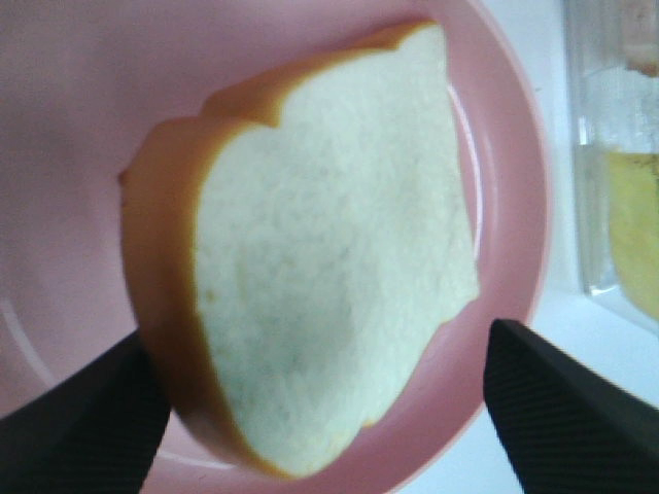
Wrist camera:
Tell me the along-axis distance from the gripper's tips to the pink plate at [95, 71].
about 2.1 inches
In the left-right direction, how far is the pink plate from the fingers?
left: 2.6 inches
In camera terms, does the TCP go up or down to point at the pink plate?
up
